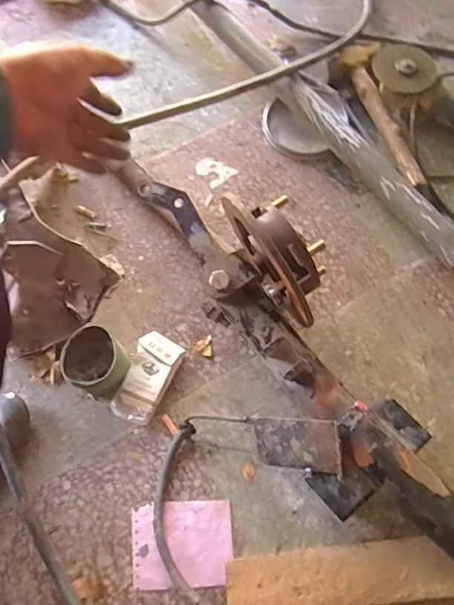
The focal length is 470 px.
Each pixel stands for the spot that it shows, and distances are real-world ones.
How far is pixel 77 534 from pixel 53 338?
0.891 ft

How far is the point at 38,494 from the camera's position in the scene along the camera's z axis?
2.036 feet

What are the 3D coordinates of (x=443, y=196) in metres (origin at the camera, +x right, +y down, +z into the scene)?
(0.364, -0.179, 0.786)

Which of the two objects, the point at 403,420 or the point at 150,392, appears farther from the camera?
the point at 150,392

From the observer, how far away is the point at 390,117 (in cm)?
80.8

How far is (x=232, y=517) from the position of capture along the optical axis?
610 mm

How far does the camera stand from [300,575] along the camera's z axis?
53.9 cm

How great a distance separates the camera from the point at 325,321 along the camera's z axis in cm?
70.6

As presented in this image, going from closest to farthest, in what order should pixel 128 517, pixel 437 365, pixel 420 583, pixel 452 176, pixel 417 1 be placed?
pixel 420 583 < pixel 128 517 < pixel 437 365 < pixel 452 176 < pixel 417 1

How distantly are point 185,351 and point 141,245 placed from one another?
20.0 centimetres

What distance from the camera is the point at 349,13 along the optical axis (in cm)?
93.7

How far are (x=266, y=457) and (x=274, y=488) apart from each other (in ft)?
0.238

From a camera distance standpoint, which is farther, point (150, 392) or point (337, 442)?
point (150, 392)

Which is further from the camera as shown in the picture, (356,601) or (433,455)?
(433,455)

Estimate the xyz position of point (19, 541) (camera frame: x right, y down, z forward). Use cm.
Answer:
(-26.9, 31.0, 60.5)

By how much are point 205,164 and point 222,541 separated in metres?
0.594

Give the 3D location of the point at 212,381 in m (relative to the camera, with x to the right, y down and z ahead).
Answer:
(-0.021, 0.114, 0.677)

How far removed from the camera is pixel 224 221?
2.561ft

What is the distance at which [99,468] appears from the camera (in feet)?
2.082

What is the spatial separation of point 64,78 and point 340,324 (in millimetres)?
492

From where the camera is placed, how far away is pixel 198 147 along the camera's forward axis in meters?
0.837

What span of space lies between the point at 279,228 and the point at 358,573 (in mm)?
420

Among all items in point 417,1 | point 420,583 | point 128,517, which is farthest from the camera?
point 417,1
